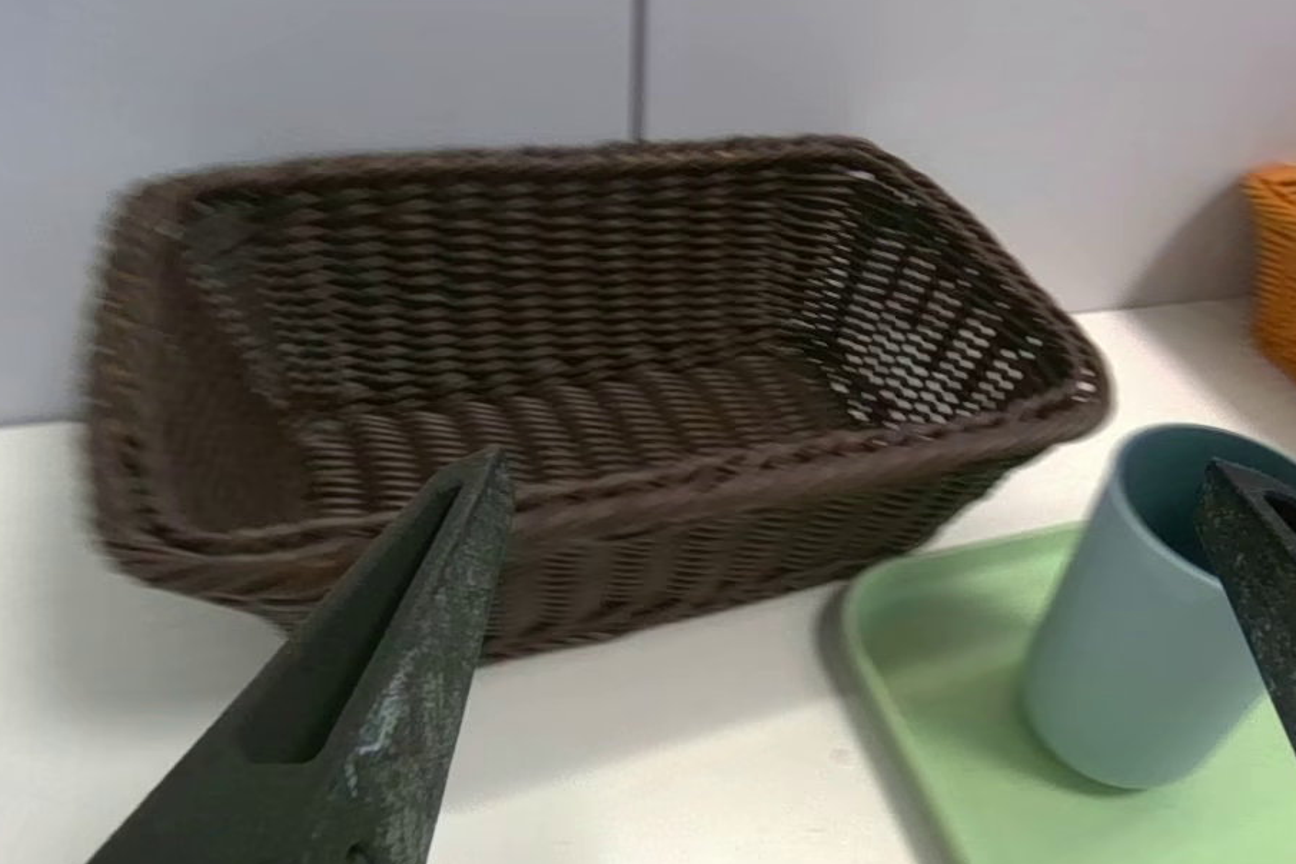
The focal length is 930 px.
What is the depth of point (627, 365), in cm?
41.6
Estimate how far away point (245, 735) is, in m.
0.07
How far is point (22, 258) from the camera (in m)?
0.32
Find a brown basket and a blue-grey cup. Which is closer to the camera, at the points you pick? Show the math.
Brown basket: at (758, 356), depth ~ 44.0 cm
Blue-grey cup: at (1140, 674), depth ~ 26.0 cm
Compare the depths: 26.0 < 44.0
Closer: blue-grey cup
